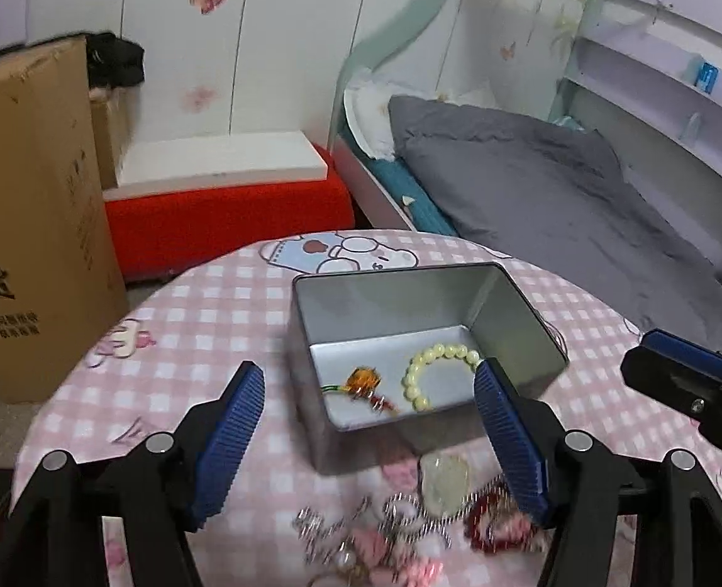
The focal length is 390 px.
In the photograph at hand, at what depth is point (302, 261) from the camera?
0.321 metres

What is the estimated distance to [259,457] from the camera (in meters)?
0.199

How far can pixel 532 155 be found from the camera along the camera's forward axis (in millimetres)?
1187

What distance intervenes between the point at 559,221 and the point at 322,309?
2.908 feet

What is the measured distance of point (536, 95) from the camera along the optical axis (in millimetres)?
1552

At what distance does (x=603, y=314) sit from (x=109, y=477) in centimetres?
41.9

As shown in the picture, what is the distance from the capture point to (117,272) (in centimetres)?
94.6

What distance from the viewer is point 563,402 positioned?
261 millimetres

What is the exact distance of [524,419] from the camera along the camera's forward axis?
8.5cm

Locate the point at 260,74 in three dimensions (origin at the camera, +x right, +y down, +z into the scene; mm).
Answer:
(-342, -722, 1122)

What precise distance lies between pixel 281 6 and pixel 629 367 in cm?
131.0

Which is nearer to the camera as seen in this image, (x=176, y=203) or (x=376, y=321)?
(x=376, y=321)

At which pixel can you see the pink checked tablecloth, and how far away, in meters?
(216,313), 0.267 meters

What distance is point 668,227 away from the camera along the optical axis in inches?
42.31

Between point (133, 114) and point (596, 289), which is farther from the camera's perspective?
point (133, 114)

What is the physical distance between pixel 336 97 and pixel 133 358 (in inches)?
51.08

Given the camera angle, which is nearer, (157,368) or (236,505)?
(236,505)

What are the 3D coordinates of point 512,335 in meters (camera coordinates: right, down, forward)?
(0.101, 0.029, 0.247)
